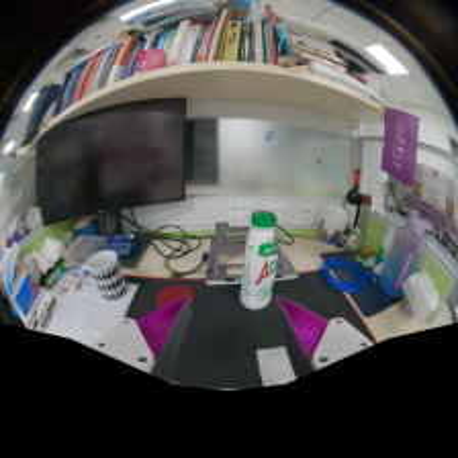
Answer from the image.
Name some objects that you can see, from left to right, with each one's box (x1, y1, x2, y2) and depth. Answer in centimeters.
- black computer monitor: [37, 98, 186, 225], 40.8 cm
- black and white mug: [82, 249, 127, 301], 27.9 cm
- red round coaster: [155, 284, 194, 307], 38.0 cm
- gray laptop stand: [207, 223, 299, 286], 58.8 cm
- white bottle with green cap: [241, 211, 278, 311], 30.8 cm
- white paper sheet: [256, 348, 296, 386], 22.0 cm
- blue coiled cable: [319, 258, 374, 292], 39.2 cm
- dark wine bottle: [346, 168, 362, 229], 51.6 cm

